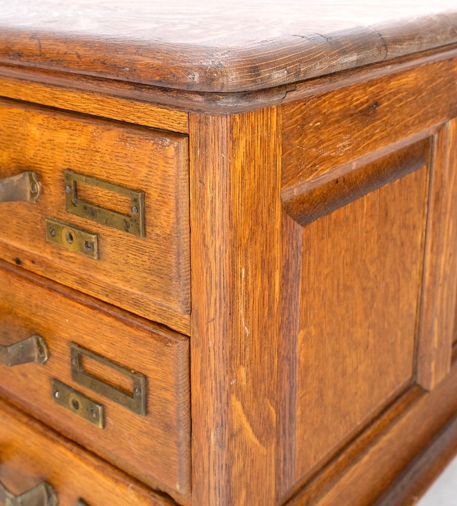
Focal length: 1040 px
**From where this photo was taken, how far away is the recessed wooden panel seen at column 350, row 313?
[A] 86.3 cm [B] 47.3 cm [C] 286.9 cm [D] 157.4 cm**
A

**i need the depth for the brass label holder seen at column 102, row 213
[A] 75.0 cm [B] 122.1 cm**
A

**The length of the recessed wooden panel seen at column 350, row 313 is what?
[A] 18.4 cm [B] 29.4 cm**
B

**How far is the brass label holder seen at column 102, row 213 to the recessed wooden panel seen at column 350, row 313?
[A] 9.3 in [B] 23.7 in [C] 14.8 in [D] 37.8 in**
A

